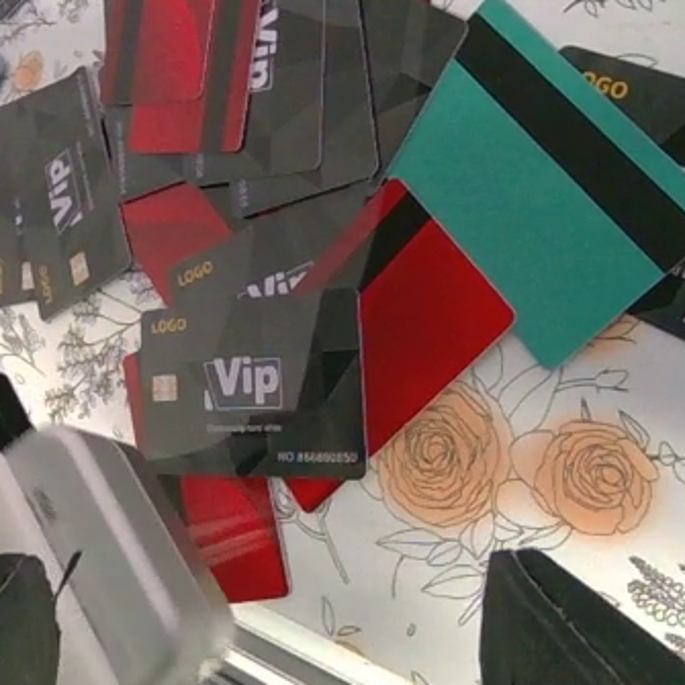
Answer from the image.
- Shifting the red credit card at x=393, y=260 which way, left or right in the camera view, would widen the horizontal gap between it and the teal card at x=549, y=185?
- left
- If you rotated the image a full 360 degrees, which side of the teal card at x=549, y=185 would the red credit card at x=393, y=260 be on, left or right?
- left
